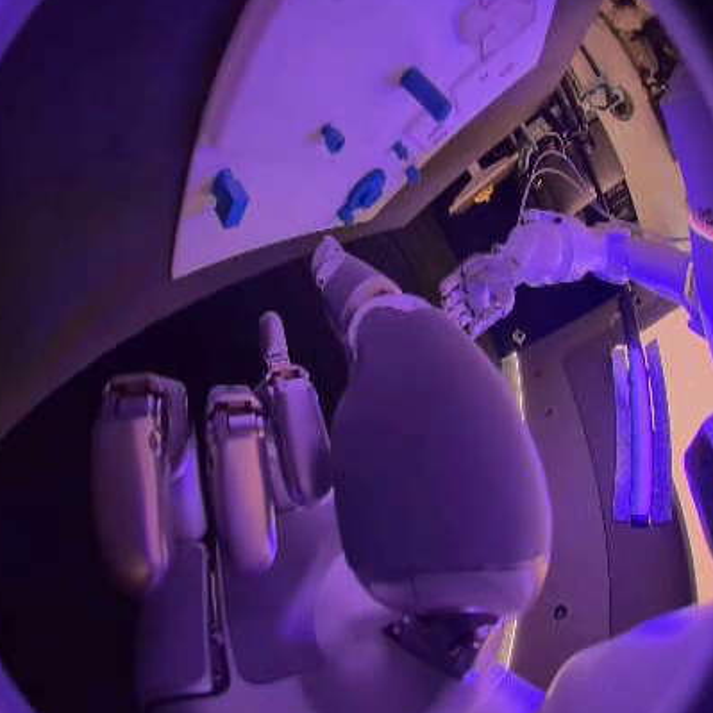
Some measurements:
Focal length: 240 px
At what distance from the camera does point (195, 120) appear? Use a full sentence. Point (195, 120) is at a depth of 3.1 inches.
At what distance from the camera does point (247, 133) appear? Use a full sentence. Point (247, 133) is at a depth of 3.8 inches.
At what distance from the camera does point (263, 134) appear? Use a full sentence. Point (263, 134) is at a depth of 4.1 inches.
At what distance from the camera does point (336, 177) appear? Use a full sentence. Point (336, 177) is at a depth of 8.8 inches.
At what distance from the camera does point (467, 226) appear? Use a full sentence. Point (467, 226) is at a depth of 87.5 inches.
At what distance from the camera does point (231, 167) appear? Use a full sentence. Point (231, 167) is at a depth of 4.5 inches.
